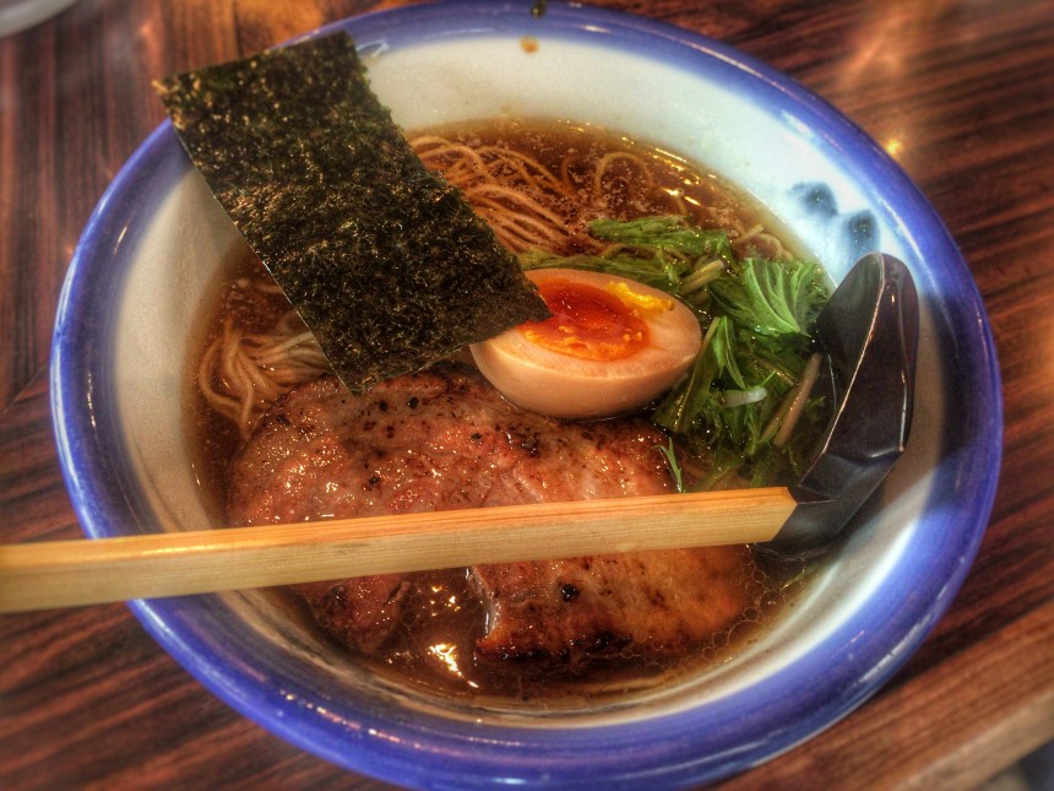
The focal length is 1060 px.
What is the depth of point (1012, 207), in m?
0.300
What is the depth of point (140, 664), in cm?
21.4
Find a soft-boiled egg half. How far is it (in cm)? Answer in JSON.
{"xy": [592, 347], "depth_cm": 23.5}
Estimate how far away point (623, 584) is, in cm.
22.1
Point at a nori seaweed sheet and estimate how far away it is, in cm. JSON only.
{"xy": [346, 210], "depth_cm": 24.4}
